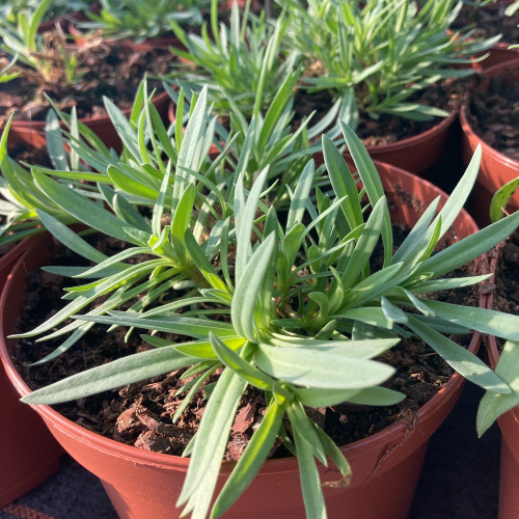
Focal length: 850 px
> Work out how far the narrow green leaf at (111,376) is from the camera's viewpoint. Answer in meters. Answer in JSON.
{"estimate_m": 0.264}
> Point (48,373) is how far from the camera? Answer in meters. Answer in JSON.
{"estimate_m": 0.322}
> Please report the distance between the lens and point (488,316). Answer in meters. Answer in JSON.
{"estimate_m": 0.274}
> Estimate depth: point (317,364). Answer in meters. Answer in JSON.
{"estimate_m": 0.240}
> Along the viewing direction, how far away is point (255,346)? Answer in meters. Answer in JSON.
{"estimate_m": 0.268}
